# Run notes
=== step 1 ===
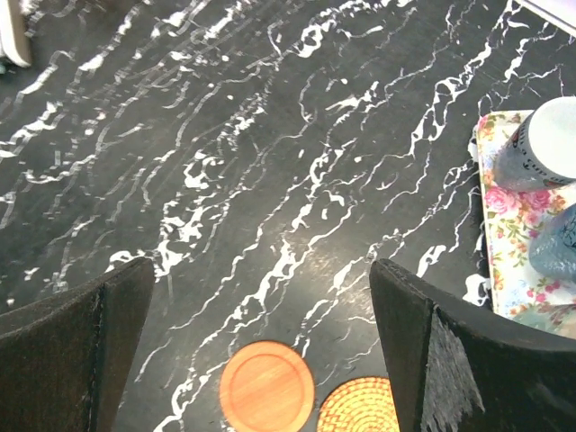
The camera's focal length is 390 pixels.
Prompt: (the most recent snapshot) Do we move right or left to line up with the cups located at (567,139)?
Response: Right

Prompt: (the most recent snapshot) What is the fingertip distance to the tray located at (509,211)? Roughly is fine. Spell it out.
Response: Thirty-three centimetres

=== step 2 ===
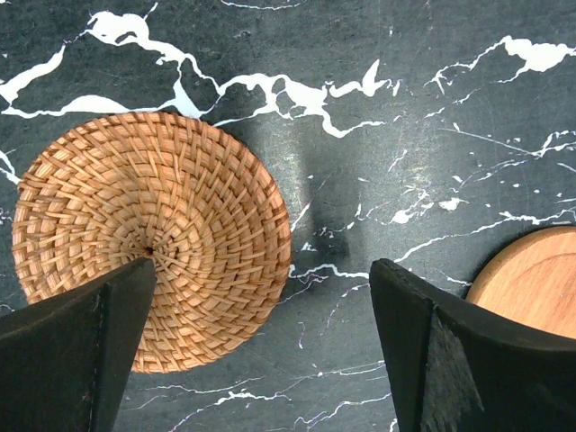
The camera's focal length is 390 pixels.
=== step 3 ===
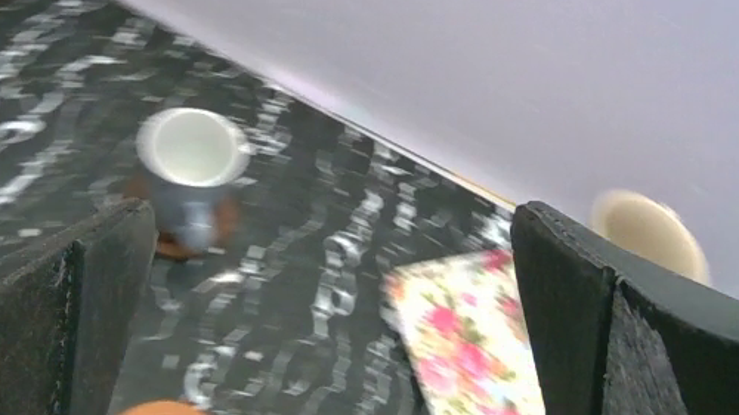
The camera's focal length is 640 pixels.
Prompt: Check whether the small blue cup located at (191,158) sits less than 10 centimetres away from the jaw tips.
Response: Nope

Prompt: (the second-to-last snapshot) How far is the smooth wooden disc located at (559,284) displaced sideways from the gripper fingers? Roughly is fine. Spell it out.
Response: Right: thirteen centimetres

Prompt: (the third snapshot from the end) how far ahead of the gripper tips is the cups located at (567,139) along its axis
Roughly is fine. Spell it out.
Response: Sixteen centimetres

